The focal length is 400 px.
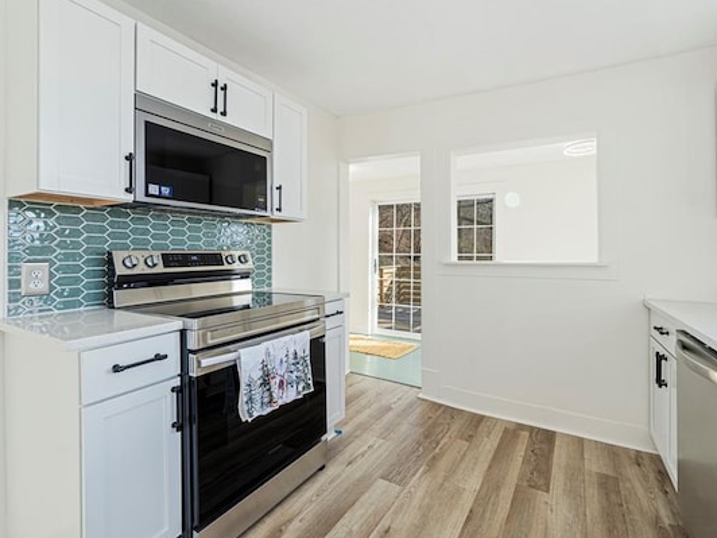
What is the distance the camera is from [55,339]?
1.27m

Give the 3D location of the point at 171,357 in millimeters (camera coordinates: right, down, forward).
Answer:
(-693, 330, 1515)

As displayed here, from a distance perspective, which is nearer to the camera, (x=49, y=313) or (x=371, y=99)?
(x=49, y=313)

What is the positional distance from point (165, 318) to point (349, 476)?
1304mm

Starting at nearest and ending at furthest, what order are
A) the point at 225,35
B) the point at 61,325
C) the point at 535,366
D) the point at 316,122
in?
the point at 61,325 → the point at 225,35 → the point at 535,366 → the point at 316,122

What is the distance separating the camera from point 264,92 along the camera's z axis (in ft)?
7.66

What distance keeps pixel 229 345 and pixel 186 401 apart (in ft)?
0.83

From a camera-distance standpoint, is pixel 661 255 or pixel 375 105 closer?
pixel 661 255

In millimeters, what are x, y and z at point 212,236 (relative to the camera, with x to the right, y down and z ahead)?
(-889, -199, 2465)

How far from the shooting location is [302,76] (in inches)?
109

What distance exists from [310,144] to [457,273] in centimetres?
159

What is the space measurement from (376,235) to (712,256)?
12.8ft

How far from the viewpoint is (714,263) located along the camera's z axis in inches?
89.8

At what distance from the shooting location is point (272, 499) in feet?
6.21

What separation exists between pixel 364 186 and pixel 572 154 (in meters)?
2.76

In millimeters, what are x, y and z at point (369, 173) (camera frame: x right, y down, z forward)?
(152, -1240, 5167)

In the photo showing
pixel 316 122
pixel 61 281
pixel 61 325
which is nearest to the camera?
pixel 61 325

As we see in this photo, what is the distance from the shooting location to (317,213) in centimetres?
340

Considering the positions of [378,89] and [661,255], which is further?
[378,89]

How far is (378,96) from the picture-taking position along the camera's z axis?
310cm

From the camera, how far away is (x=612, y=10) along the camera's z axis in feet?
6.37

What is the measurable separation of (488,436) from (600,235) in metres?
1.51

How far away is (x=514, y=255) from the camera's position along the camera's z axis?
188 inches
